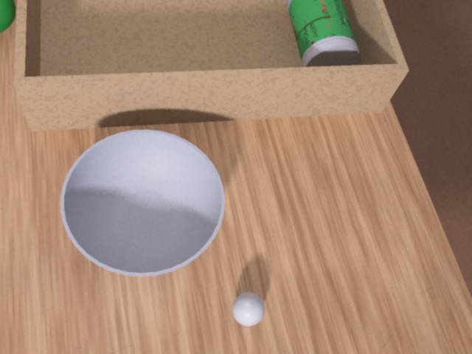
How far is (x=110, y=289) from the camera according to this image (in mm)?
473

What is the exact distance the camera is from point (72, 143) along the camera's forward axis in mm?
536

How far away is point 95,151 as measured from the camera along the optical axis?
1.596ft

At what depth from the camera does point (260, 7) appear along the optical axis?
2.152 feet

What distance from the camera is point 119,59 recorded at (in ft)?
1.933

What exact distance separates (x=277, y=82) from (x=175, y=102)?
103 mm

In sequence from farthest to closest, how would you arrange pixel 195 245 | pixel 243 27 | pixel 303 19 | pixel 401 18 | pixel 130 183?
1. pixel 401 18
2. pixel 243 27
3. pixel 303 19
4. pixel 130 183
5. pixel 195 245

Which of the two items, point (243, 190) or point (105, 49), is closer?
point (243, 190)

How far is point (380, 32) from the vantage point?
1.899 ft

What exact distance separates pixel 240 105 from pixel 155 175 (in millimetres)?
114

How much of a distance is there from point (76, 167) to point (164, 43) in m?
0.206

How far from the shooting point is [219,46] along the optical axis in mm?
618

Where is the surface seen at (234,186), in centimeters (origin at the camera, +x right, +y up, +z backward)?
(-0.2, -1.0, -53.8)

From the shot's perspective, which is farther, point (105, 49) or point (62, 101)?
point (105, 49)

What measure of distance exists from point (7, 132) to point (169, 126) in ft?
0.528

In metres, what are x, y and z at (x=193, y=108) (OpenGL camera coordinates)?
(-0.043, 0.070, -0.544)

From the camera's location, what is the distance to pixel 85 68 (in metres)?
0.577
